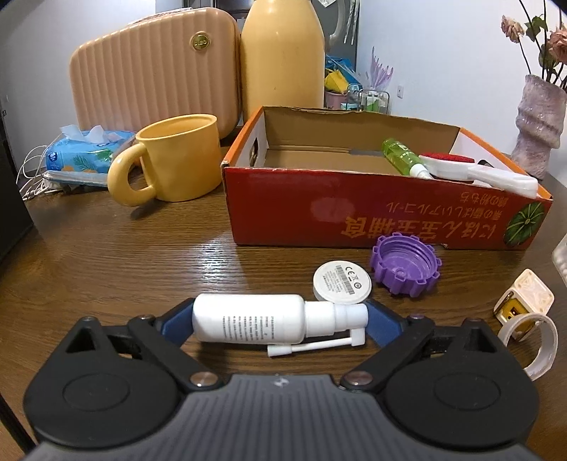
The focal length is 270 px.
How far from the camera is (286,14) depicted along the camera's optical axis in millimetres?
286

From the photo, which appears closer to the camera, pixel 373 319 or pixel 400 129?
pixel 373 319

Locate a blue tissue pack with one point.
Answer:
(85, 149)

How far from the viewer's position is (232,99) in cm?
36.3

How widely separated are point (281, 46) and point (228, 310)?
362 mm

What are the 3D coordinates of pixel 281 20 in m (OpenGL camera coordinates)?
(-0.002, 0.314, -0.290)

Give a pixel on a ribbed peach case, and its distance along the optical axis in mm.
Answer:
(152, 67), 306 mm

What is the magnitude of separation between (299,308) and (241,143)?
146 millimetres

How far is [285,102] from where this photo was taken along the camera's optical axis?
0.36 meters

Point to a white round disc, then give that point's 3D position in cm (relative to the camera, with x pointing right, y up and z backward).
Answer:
(342, 282), at (4.0, -3.1, -17.2)

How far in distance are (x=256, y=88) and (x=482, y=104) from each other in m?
1.00

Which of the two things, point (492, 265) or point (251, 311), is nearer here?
point (251, 311)

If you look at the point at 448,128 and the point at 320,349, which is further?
the point at 448,128

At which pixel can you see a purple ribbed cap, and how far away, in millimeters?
[406,264], 181 millimeters

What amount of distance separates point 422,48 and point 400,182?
1588mm

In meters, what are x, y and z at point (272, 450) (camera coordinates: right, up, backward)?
(-0.002, -0.039, -0.037)

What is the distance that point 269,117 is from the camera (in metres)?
0.35

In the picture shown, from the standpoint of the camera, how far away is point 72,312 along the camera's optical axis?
15.3 cm

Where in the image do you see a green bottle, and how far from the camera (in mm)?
[402, 156], 313 mm

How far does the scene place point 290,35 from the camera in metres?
0.30

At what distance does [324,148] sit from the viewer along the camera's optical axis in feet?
1.24

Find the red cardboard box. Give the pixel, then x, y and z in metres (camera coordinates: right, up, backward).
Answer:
(354,213), at (0.052, 0.017, -0.186)

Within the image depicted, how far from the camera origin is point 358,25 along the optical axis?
204.0cm
